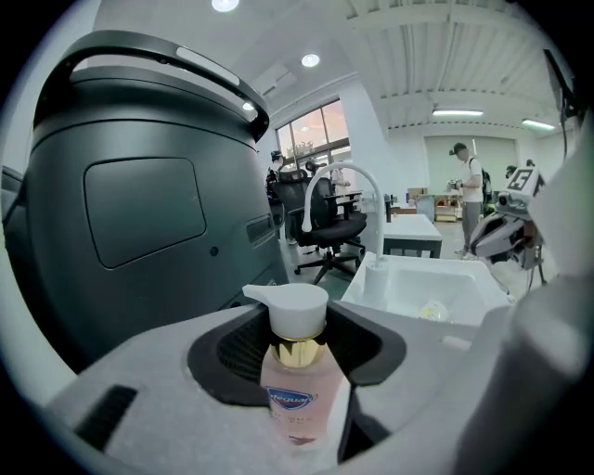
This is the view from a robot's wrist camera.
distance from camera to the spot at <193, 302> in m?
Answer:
About 0.17 m.
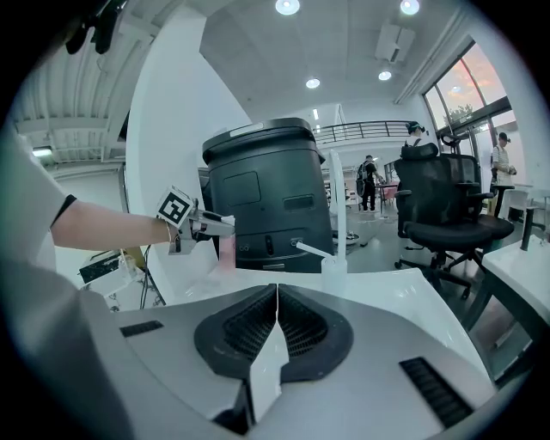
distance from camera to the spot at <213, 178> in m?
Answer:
About 0.54 m.
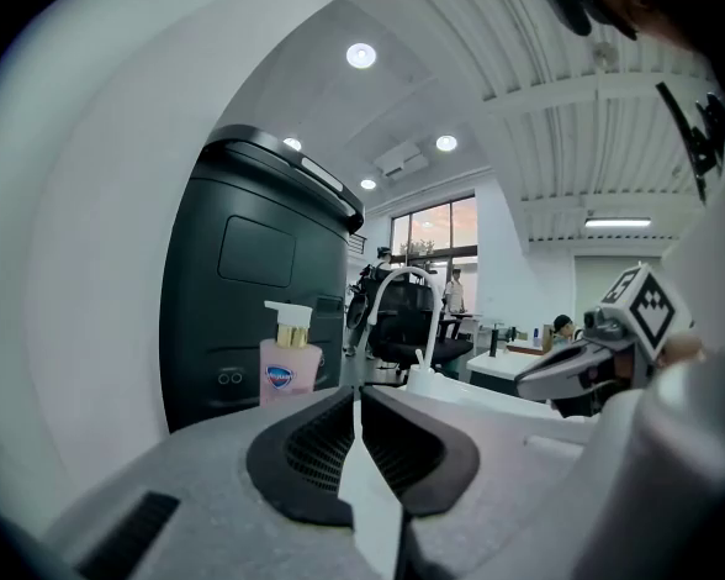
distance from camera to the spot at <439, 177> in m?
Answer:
About 5.00 m.
